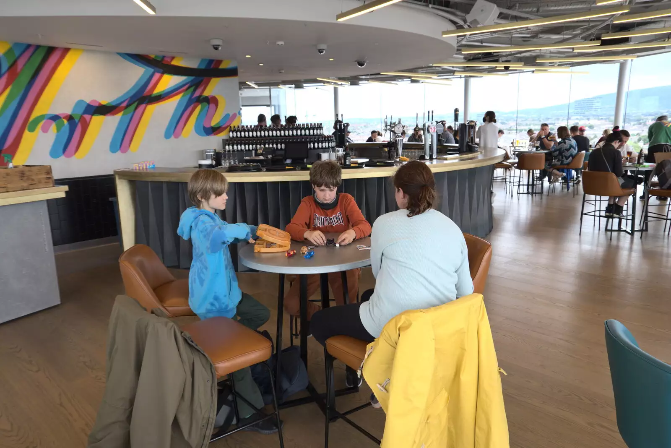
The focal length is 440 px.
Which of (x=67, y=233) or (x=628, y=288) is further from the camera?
(x=67, y=233)

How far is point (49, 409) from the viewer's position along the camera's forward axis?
102 inches

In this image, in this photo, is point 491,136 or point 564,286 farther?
point 491,136

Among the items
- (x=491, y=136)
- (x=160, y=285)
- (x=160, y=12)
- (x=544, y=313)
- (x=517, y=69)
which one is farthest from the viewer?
(x=517, y=69)

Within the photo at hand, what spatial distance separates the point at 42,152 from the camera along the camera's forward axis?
20.6 feet

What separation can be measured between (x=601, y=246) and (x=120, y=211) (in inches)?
236

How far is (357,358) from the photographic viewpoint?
6.27ft

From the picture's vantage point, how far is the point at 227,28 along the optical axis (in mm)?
5918

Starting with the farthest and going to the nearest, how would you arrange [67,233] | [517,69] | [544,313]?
[517,69], [67,233], [544,313]

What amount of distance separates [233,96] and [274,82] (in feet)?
25.5

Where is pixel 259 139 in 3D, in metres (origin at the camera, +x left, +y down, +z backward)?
(1.39, -1.53, -8.10)

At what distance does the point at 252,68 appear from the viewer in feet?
32.9

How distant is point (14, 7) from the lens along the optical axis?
4.69 meters

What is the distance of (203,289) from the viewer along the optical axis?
7.84 ft

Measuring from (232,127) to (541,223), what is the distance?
5699 mm

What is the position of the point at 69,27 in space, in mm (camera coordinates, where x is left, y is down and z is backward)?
(3170, -2346, -5293)

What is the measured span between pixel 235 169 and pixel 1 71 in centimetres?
373

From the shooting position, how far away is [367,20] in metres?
6.12

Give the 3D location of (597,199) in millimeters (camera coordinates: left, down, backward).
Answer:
(-5320, -498, -9023)

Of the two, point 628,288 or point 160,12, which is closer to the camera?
point 628,288

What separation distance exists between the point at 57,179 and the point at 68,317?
10.9ft

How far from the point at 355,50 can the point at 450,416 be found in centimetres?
730

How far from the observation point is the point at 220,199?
2514 mm
